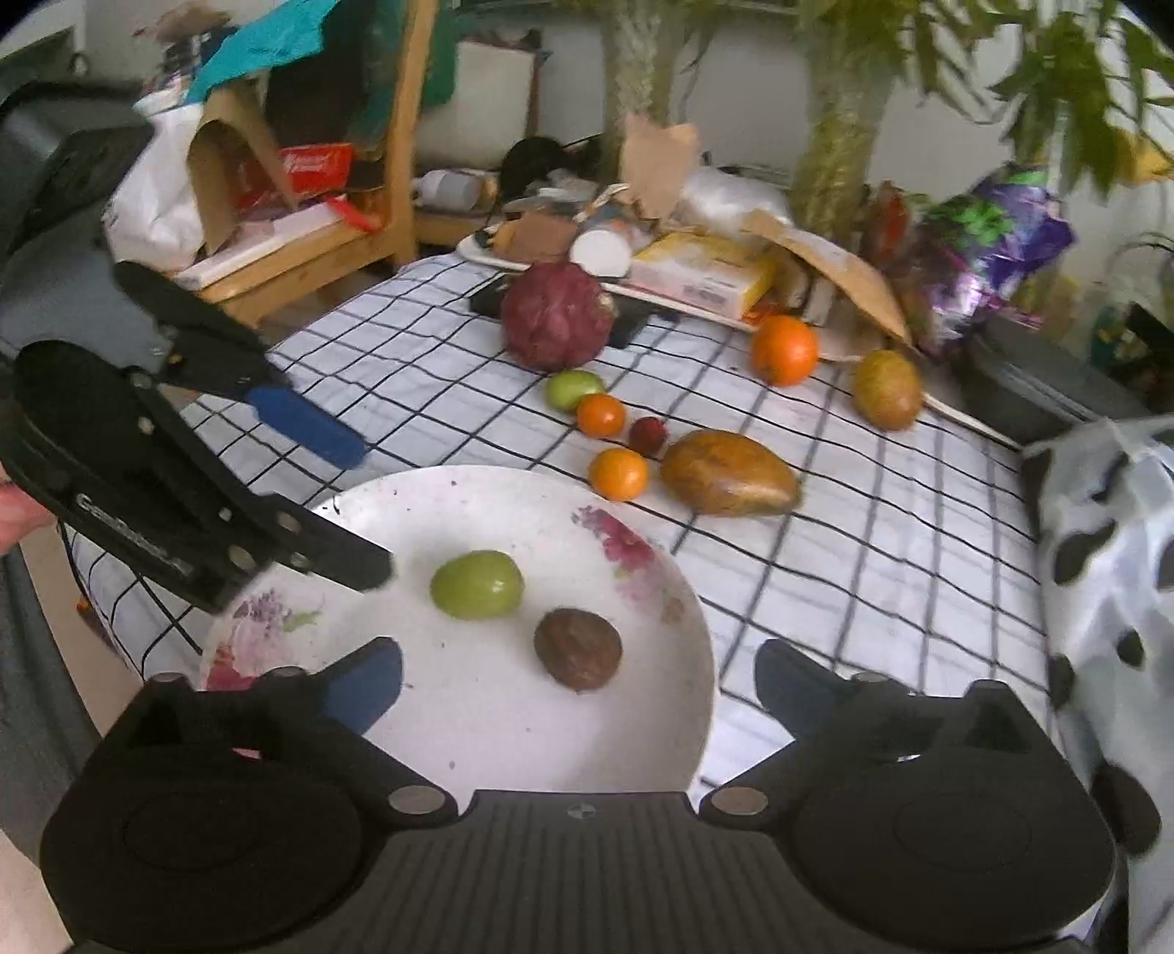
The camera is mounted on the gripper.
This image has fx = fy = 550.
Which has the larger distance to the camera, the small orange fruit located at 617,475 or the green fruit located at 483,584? the small orange fruit
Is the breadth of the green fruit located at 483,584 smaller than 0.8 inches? no
